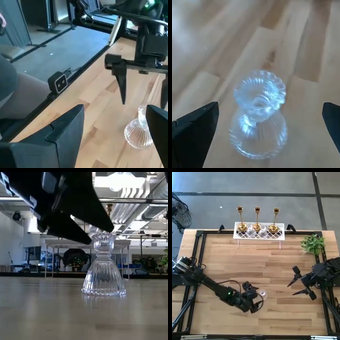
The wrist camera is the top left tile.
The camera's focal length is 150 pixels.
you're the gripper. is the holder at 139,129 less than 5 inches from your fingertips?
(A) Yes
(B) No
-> (B)
